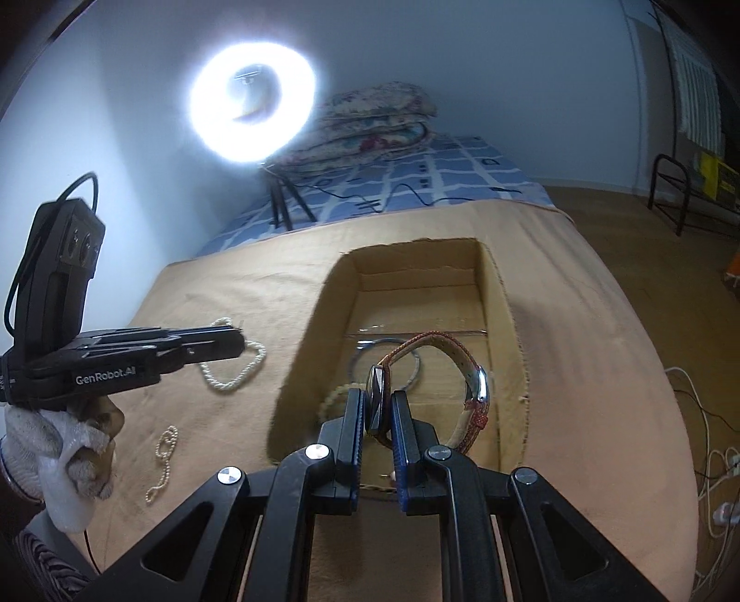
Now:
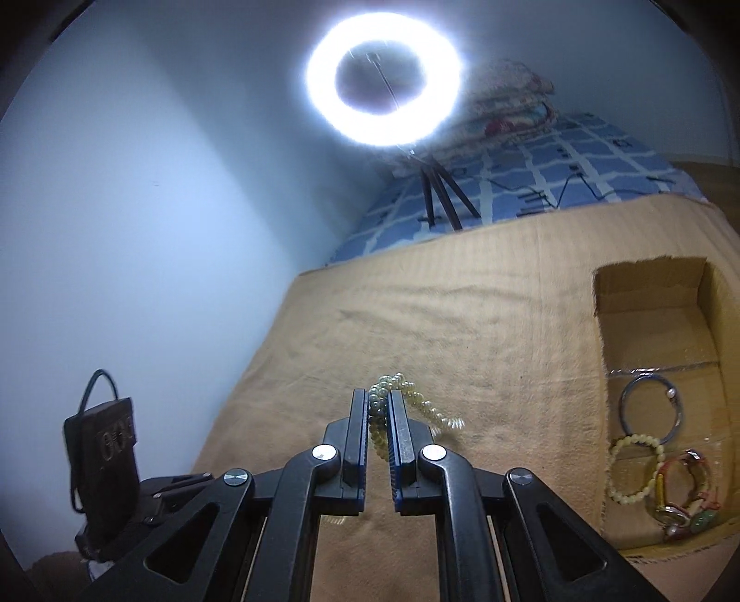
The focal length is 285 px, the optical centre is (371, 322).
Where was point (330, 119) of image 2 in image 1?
[203, 132]
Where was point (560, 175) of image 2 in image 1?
[407, 186]
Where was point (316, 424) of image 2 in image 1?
hidden
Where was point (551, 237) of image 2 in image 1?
[357, 235]
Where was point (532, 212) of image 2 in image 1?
[357, 216]
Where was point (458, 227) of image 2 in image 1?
[290, 229]
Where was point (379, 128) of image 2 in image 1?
[238, 142]
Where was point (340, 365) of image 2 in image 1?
hidden
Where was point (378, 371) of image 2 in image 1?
hidden
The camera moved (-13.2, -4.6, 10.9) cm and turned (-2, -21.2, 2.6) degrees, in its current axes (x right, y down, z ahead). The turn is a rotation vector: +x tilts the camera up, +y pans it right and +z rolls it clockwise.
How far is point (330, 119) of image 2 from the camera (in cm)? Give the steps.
Match in image 1: (203, 132)
Lens distortion: too large to triangulate
Depth by eye: about 43.0 cm
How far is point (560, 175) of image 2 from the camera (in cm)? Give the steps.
Match in image 1: (407, 186)
Lens distortion: too large to triangulate
Depth by eye: about 51.0 cm
